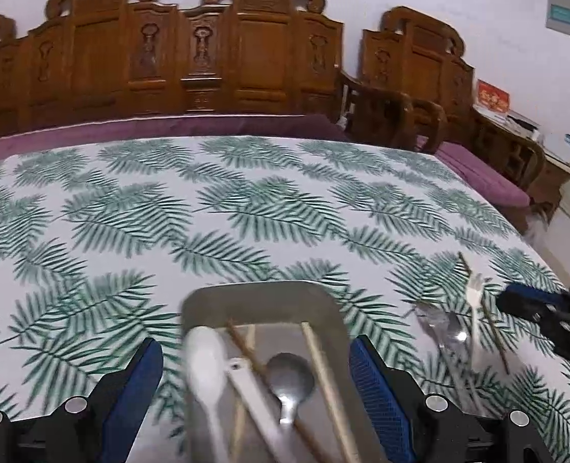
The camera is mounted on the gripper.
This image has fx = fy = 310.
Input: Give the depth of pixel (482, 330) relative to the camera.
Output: about 12.1 in
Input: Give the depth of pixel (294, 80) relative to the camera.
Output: about 48.8 in
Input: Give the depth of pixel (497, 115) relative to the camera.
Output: about 57.8 in
